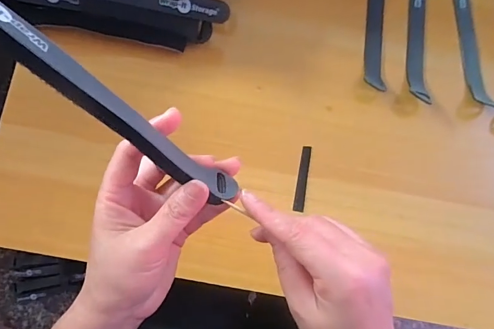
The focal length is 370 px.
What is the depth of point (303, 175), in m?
0.39
